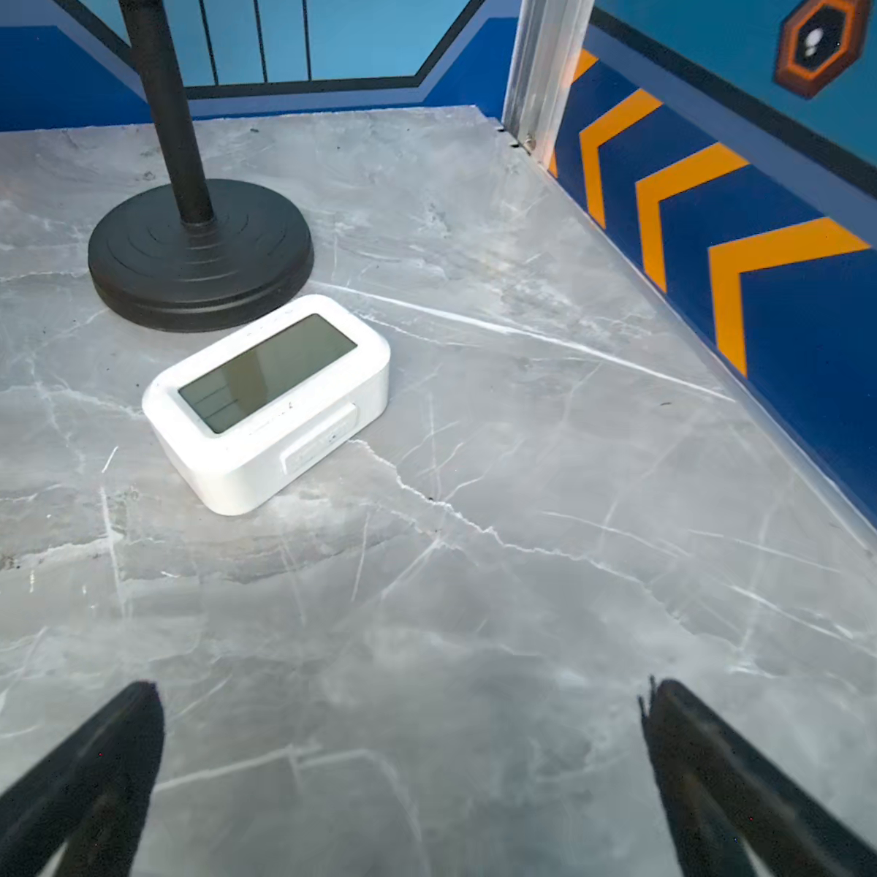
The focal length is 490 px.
Prompt: If the right half of the photo were blacked out, could you still see the part of the round stand located at (202,251)?
Response: Yes.

Prompt: Should the camera pan right to bring the round stand located at (202,251) to the centre of the shot?
Response: No.

